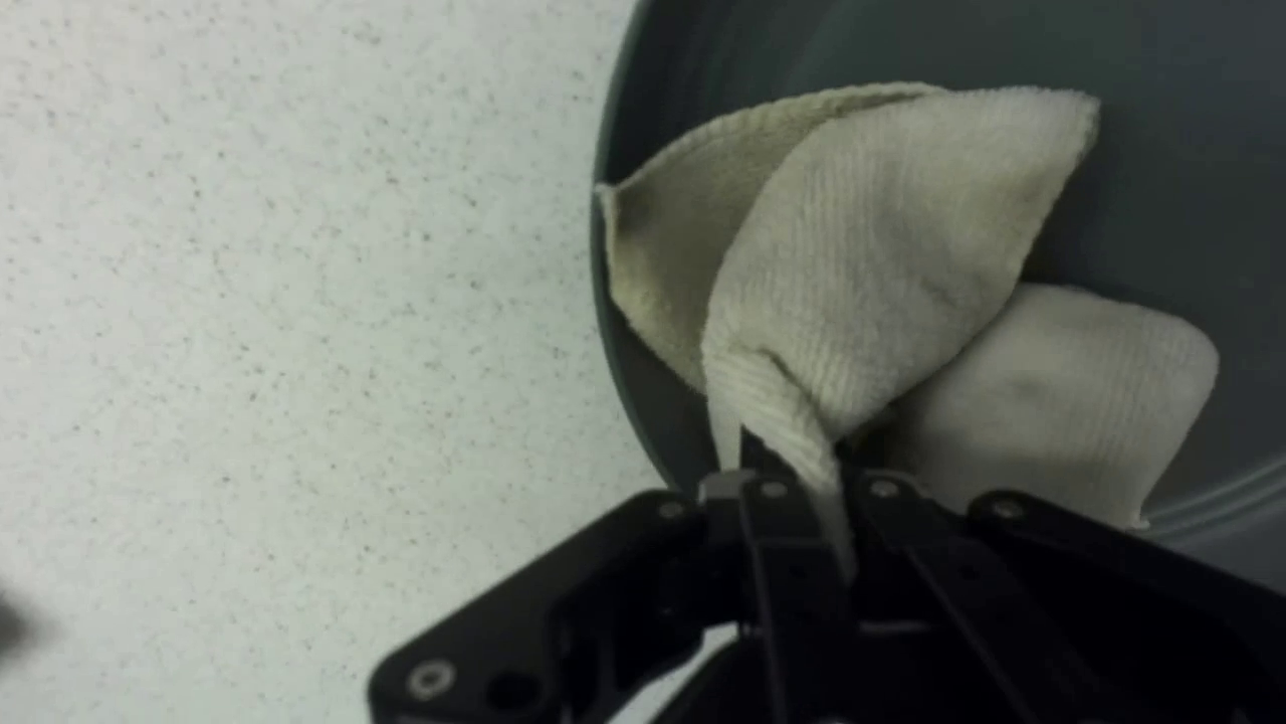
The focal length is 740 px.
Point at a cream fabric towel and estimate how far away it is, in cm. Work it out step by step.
Pixel: (881, 244)
Edges: (767, 184), (979, 329)
Size in pixels = sqrt((979 - 767)^2 + (329 - 184)^2) = 257 px
Real size ≈ 6.0 cm
Depth = focal length * real size / size in pixels = 740 * 6.0 / 257 = 17.3 cm
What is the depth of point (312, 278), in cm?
21.4
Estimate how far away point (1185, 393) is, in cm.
17.2
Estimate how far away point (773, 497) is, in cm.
12.6
